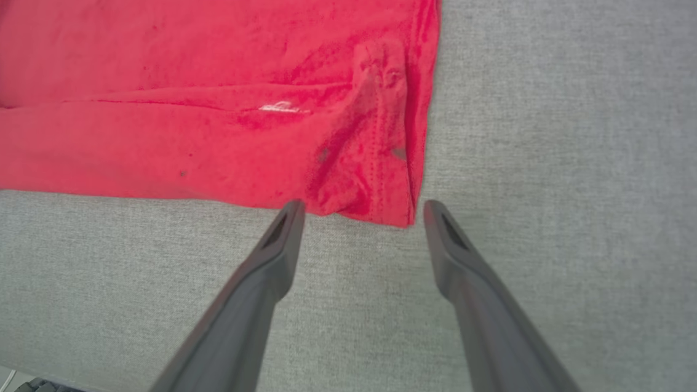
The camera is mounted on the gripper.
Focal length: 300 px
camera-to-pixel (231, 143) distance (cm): 15.5
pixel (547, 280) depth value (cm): 13.8
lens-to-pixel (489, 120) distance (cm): 14.8
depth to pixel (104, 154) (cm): 16.9
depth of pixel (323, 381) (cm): 15.8
